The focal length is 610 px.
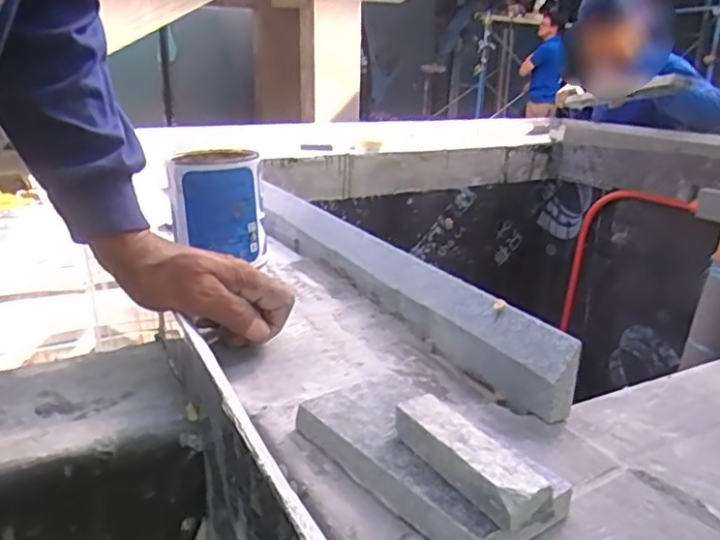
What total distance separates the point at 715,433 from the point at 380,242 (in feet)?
1.069

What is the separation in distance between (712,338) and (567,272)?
0.577 metres

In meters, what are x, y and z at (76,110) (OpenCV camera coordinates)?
(-0.199, -0.112, 0.432)

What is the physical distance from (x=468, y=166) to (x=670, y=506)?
62.82 inches

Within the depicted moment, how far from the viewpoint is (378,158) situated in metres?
1.615

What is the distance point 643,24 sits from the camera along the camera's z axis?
76.72 inches

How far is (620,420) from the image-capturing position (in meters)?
0.405

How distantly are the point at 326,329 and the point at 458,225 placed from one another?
1.358 metres

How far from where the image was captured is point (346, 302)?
590 mm

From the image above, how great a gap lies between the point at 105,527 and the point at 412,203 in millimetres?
1493

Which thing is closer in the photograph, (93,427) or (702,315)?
(93,427)

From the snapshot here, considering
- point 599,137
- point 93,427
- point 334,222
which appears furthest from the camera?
point 599,137

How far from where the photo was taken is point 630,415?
0.412m

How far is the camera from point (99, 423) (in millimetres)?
390

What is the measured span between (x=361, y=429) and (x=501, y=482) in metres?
0.100

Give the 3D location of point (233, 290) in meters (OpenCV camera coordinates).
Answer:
(-0.094, 0.016, 0.459)

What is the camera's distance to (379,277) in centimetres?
58.3

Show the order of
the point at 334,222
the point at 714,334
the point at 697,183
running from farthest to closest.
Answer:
the point at 697,183
the point at 714,334
the point at 334,222

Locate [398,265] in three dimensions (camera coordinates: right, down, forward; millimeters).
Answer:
(35, -4, 570)

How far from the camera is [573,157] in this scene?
181.9 cm

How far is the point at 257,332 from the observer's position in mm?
474

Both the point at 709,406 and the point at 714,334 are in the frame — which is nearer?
the point at 709,406

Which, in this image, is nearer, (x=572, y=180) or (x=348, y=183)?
(x=348, y=183)
